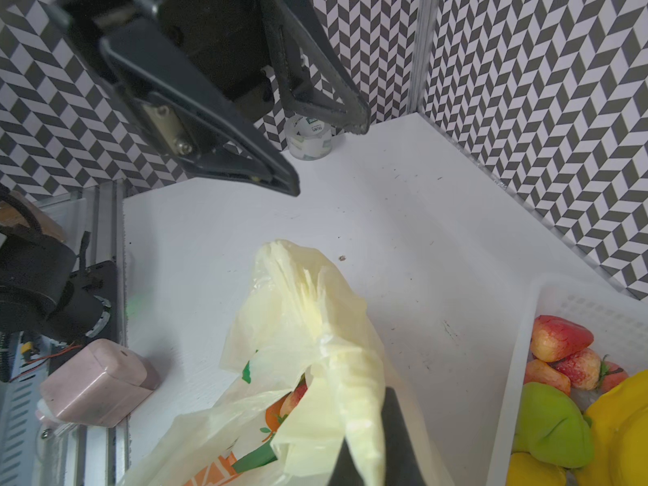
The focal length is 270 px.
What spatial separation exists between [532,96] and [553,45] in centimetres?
7.2

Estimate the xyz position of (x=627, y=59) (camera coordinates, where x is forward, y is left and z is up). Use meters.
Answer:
(0.313, -0.403, 0.233)

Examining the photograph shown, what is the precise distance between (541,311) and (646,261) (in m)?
0.230

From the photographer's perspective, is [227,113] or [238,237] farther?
[238,237]

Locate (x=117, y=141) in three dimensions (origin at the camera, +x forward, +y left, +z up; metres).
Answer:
(0.609, 0.394, 0.182)

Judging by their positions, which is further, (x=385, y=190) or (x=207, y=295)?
(x=385, y=190)

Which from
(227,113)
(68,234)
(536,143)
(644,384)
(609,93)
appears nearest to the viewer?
(227,113)

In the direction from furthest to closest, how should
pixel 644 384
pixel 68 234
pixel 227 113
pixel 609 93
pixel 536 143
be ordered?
pixel 68 234 → pixel 536 143 → pixel 609 93 → pixel 644 384 → pixel 227 113

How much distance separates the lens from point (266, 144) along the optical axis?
121mm

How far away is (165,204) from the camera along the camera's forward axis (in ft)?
1.963

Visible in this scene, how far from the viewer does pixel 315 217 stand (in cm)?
54.1

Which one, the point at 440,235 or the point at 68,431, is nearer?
the point at 68,431

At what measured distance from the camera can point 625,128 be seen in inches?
13.02

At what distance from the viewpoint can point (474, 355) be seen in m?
0.348

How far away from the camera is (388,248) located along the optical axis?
1.570 feet

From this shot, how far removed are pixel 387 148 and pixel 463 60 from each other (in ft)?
0.766

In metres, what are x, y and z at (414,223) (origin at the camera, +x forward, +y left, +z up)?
(0.507, -0.179, 0.034)

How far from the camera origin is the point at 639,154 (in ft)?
1.059

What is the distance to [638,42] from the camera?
29.9 cm

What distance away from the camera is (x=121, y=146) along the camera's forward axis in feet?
2.025

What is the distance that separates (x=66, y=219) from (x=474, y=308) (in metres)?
0.741

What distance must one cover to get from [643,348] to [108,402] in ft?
2.002

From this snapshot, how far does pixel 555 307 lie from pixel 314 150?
52.9 centimetres
